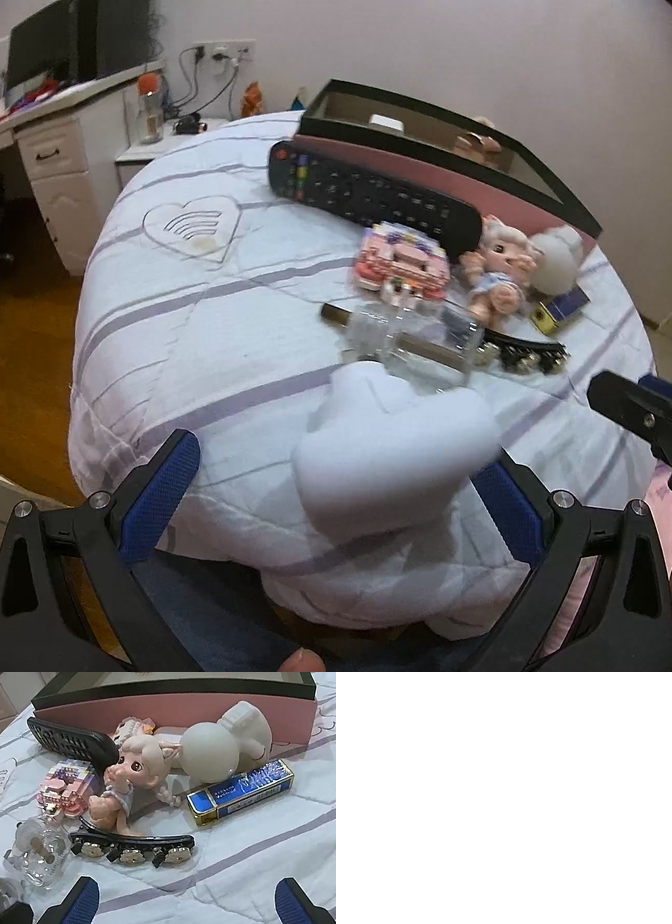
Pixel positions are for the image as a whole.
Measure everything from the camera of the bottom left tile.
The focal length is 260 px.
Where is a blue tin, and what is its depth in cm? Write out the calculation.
Pixel: (241, 792)
Edge pixels: (235, 775), (247, 806)
Apparent size = √((247 − 235)² + (806 − 775)²) = 33 px
True size ≈ 2.4 cm
Distance = focal length × true size ÷ apparent size = 260 × 2.4 ÷ 33 = 18.9 cm
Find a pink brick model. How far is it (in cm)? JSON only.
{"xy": [67, 786], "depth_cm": 19.0}
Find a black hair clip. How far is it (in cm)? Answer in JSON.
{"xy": [131, 846], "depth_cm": 16.7}
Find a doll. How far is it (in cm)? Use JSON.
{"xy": [129, 777], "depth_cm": 17.1}
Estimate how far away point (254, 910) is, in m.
0.14
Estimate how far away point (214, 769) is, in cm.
17.1
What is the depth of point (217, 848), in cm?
16.5
